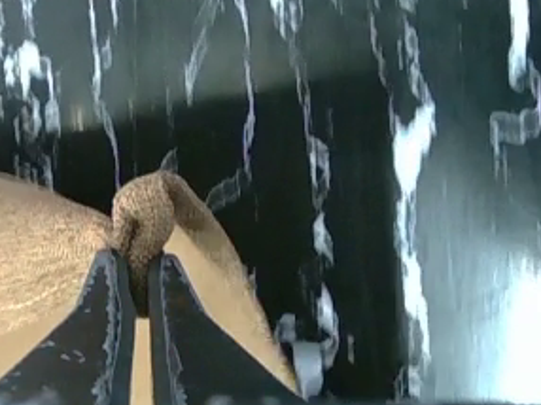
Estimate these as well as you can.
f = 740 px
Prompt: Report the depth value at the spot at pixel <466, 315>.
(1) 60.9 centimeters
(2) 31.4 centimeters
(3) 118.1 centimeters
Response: (2)

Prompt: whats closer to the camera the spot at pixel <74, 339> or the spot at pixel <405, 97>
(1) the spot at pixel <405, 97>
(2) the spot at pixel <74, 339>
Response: (2)

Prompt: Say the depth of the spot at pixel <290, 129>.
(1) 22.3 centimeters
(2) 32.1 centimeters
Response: (2)

